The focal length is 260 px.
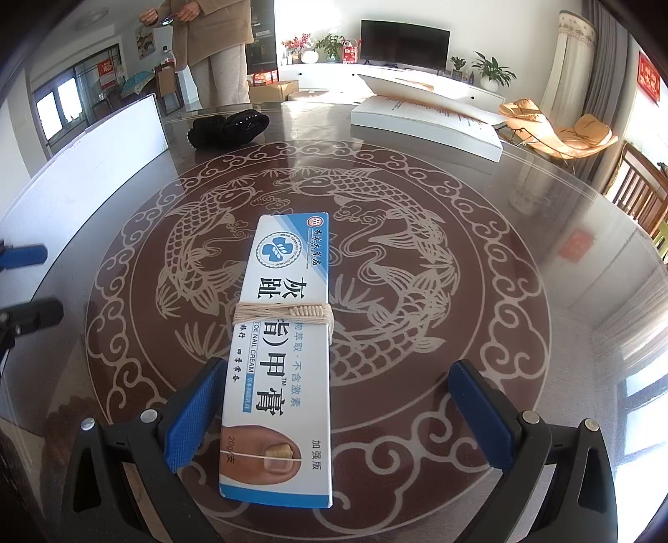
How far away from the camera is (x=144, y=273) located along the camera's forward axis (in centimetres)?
14.9

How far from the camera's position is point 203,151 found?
27.0cm

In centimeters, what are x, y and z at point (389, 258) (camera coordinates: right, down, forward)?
(3.2, -1.7, 15.5)

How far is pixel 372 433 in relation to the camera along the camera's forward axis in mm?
97

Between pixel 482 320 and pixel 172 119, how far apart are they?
0.737 metres

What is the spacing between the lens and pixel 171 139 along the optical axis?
1.090 ft

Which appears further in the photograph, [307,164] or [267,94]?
[267,94]

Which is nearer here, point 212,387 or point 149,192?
point 212,387

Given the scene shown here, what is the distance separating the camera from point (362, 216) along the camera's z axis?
17.9 centimetres

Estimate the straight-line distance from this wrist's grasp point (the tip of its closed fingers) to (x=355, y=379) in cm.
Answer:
2.0

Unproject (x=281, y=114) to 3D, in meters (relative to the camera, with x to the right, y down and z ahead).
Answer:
(-0.092, -0.282, 0.349)

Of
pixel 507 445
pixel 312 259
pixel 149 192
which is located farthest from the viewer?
pixel 149 192

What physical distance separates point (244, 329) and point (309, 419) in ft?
0.145

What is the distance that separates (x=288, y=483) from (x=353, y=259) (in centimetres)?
12.3

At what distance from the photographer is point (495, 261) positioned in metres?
0.155

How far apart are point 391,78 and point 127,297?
2857 millimetres

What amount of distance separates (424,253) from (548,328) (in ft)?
0.330

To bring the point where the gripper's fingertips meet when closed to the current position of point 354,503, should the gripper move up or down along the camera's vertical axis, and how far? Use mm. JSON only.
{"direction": "down", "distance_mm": 53}

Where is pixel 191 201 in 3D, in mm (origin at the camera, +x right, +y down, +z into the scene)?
(-132, -77, 198)

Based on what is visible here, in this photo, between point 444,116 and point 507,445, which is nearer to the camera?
point 507,445

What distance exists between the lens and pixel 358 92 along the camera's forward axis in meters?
2.188

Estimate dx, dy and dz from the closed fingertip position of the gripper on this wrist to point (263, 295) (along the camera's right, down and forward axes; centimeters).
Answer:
(-3.3, -3.2, -2.0)

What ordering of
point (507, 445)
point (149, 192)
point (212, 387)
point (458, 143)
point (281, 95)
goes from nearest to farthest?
1. point (507, 445)
2. point (212, 387)
3. point (149, 192)
4. point (458, 143)
5. point (281, 95)

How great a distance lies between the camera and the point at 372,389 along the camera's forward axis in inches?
4.28

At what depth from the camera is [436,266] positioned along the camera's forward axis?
0.151 meters

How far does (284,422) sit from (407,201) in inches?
6.96

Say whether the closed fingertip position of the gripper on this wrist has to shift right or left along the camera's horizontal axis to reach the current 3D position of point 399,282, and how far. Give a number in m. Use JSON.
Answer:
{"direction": "right", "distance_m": 0.034}
